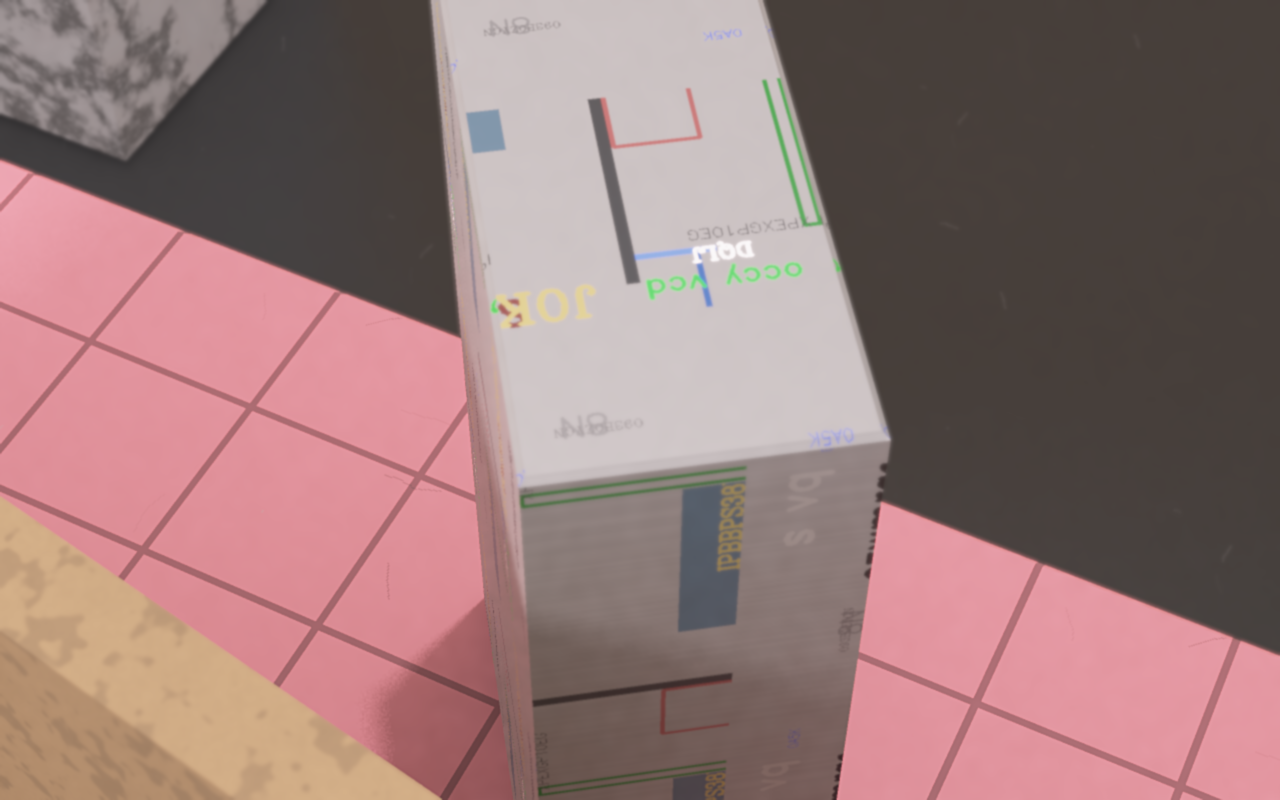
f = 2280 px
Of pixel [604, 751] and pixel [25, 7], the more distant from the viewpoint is pixel [25, 7].
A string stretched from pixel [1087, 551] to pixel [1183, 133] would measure 0.38 metres.
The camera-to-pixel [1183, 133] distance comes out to 1.62 metres.
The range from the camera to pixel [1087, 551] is 1.40 metres.
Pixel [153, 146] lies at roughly 1.61 metres from the camera.
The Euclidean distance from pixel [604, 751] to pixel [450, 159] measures 0.08 metres.
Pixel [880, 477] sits 0.23 metres from the camera.
